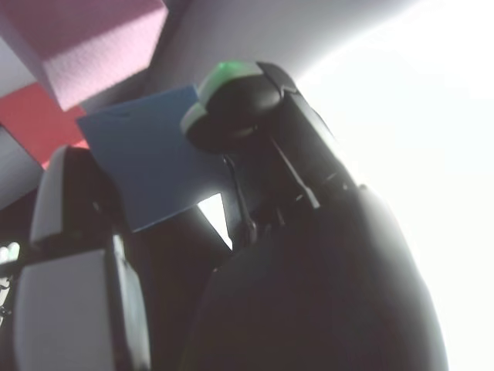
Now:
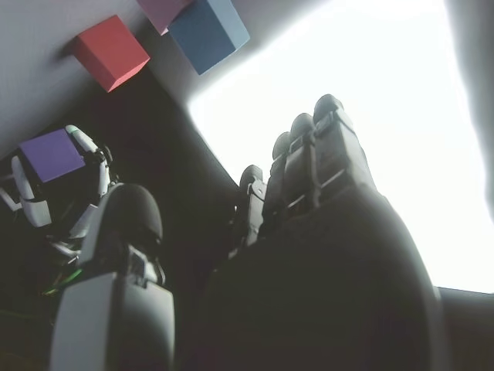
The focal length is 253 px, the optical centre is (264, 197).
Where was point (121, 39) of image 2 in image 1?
[56, 109]
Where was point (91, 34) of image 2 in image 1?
[7, 104]
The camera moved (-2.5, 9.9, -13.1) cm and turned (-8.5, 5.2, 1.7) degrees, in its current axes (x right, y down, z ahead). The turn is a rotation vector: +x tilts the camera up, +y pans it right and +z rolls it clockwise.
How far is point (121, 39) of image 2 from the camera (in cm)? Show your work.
Same point in image 1: (56, 109)
Lens distortion: small
With the camera's turn undone = (56, 109) rotated by (8.5, -5.2, -1.7) degrees = (-6, 62)
Shift in x = -6 − 121 = -127 px
Pixels from centre = -6 − 264 = -270 px
Depth = (focal length × move right − pixels from centre × move ahead) / shift = (253 × (-2.5) − (-270) × (-13.1)) / (-127) = (-632.5 − 3537) / (-127) = -4169.5 / (-127) = 32.8 cm
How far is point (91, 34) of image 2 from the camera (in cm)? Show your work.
Same point in image 1: (7, 104)
Lens distortion: too large to triangulate
Depth by eye ≈ 30.2 cm
